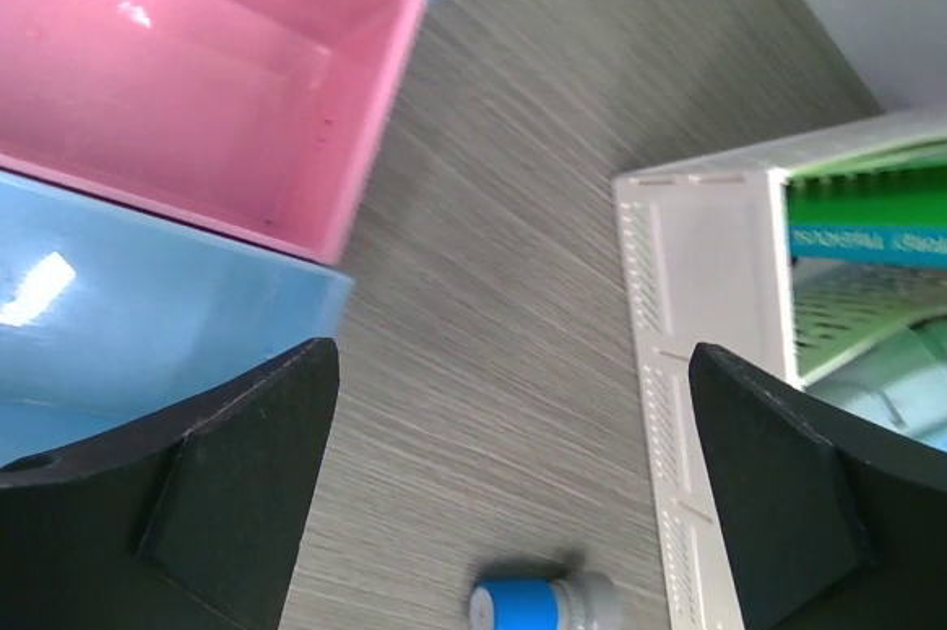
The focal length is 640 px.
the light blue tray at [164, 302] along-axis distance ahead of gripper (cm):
3.9
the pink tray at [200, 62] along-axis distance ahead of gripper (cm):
10.1
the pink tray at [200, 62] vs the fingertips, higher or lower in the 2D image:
higher
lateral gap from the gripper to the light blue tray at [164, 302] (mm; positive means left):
110
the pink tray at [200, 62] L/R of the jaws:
left
